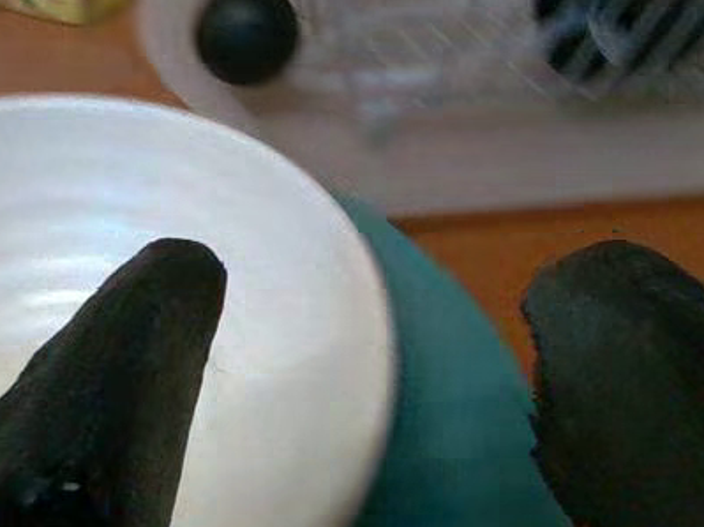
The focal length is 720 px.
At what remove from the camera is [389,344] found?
14.4 centimetres

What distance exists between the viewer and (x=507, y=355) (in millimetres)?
186

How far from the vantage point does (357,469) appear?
0.12m

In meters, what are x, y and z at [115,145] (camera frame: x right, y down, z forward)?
(-0.067, -0.034, 0.198)

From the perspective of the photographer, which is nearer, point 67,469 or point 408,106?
point 67,469

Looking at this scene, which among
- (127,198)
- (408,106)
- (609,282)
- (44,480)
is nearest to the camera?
(44,480)

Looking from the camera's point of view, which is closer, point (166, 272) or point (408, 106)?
point (166, 272)

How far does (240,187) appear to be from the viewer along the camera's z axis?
186mm

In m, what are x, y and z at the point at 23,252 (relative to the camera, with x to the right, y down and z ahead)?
(-0.096, -0.003, 0.204)

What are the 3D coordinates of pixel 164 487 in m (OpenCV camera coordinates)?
(-0.020, 0.024, 0.079)

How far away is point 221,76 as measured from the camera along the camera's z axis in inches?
11.72

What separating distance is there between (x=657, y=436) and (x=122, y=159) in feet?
0.54

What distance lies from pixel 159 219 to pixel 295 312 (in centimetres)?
5.6

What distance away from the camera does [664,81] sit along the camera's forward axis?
1.164 feet

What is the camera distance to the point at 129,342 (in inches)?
2.87

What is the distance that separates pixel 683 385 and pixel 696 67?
34.4 centimetres

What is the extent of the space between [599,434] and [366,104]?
0.24m

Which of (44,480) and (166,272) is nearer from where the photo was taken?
(44,480)

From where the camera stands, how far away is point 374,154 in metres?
0.29

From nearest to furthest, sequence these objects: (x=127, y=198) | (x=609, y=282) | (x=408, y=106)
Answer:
(x=609, y=282) → (x=127, y=198) → (x=408, y=106)

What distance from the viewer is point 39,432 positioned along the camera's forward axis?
0.202 ft
